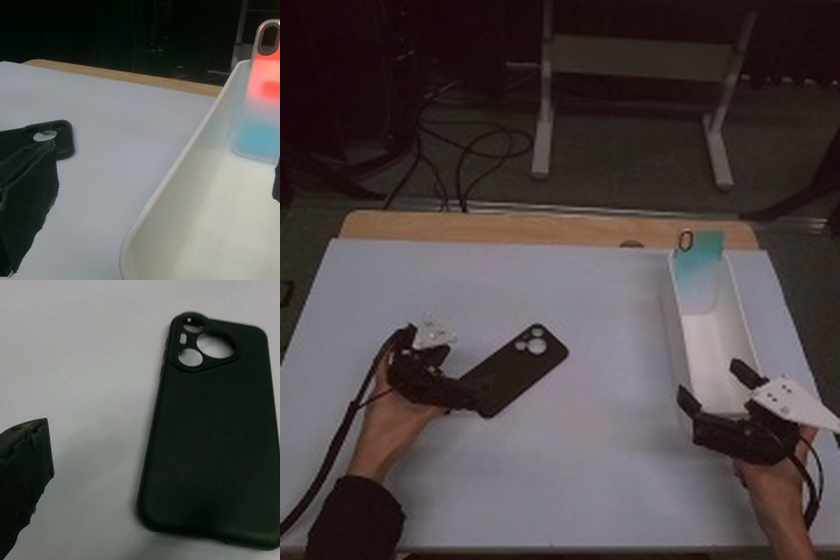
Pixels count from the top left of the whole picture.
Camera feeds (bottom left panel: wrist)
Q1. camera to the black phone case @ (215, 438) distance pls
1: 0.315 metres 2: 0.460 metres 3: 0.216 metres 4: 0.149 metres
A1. 4

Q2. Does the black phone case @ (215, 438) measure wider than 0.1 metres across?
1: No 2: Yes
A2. 1

